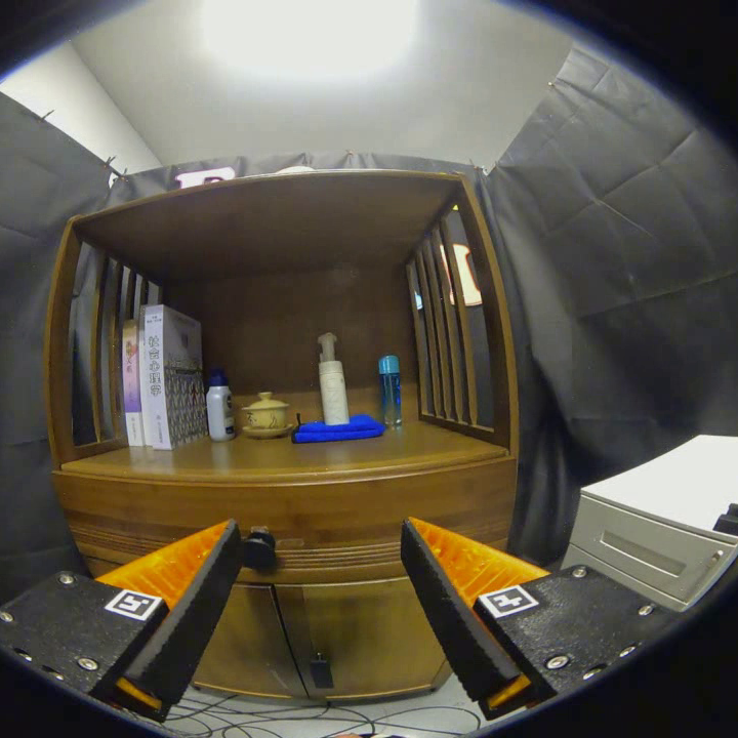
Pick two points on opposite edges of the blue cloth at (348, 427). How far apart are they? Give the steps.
True size: about 12.8 cm
Endpoints: (296, 433), (381, 424)
Size in the image = sqrt((381 - 296)^2 + (433 - 424)^2) = 85 px
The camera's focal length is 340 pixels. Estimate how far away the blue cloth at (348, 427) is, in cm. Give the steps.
Distance from the camera = focal length * true size / size in the image = 340 * 12.8 / 85 = 51.2 cm
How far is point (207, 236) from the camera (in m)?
0.463
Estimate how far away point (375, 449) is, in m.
0.403
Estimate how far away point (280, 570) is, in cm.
29.9
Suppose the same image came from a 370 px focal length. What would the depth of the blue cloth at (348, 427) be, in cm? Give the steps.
Distance from the camera = focal length * true size / size in the image = 370 * 12.8 / 85 = 55.7 cm
